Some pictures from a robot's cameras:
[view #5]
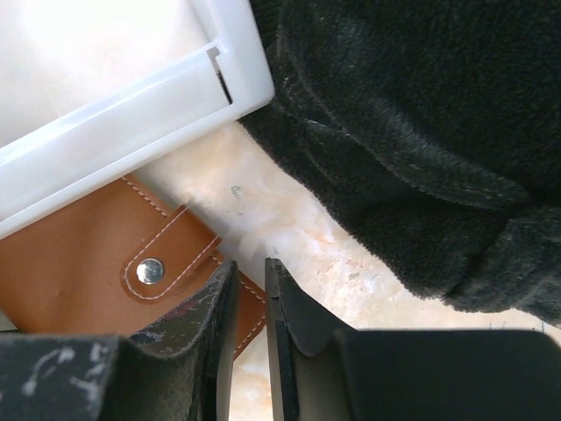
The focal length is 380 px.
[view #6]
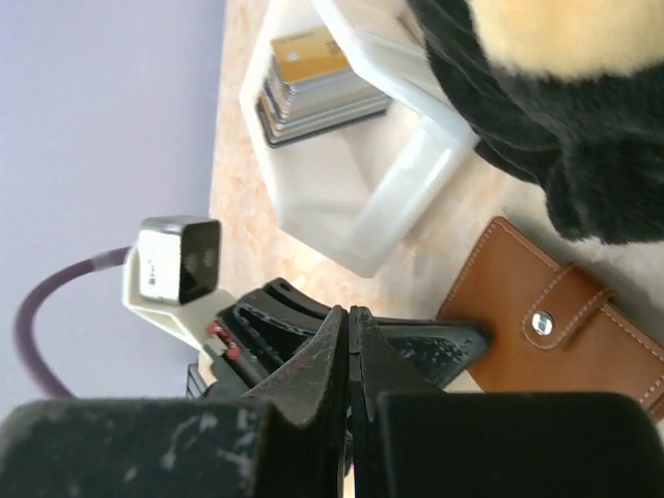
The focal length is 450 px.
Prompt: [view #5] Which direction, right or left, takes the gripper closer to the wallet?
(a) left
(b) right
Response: (a)

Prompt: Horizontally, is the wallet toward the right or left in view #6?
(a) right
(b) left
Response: (a)

